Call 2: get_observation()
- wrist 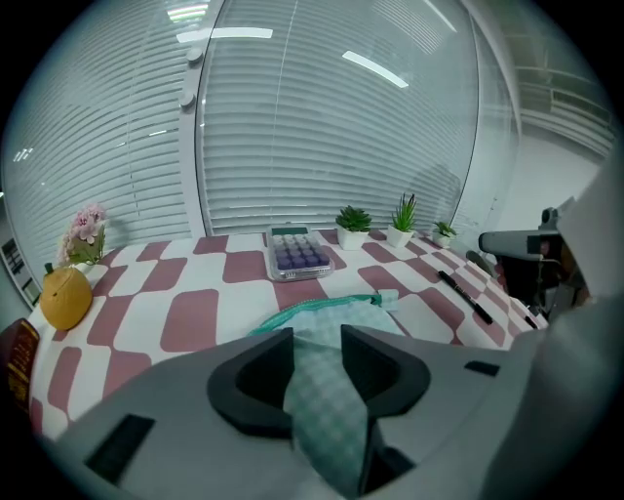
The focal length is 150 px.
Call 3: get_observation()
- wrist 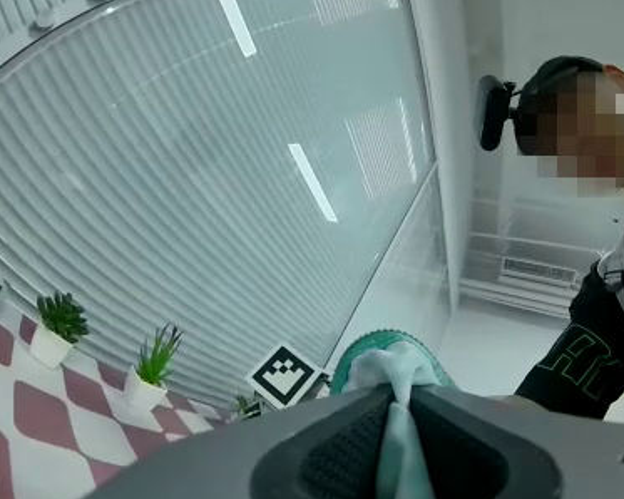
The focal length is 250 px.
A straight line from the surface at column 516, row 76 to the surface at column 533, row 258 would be 212 centimeters long.
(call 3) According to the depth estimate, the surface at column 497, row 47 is 128 centimeters from the camera.
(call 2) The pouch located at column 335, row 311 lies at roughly 13 centimeters from the camera.
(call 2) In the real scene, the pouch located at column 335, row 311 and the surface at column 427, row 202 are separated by 65 centimeters, point to point.
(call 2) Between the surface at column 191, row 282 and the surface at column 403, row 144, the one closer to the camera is the surface at column 191, row 282.
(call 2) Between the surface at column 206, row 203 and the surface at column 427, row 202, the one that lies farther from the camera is the surface at column 427, row 202.
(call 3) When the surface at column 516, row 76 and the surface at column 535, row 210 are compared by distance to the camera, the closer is the surface at column 516, row 76.
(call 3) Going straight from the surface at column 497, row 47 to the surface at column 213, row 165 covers 221 centimeters.
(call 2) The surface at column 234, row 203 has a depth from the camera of 30 centimeters.
